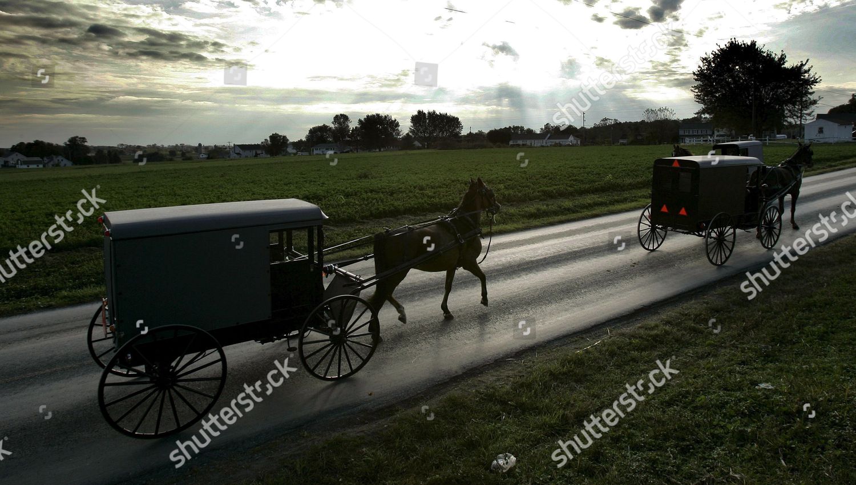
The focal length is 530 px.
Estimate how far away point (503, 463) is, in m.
5.11
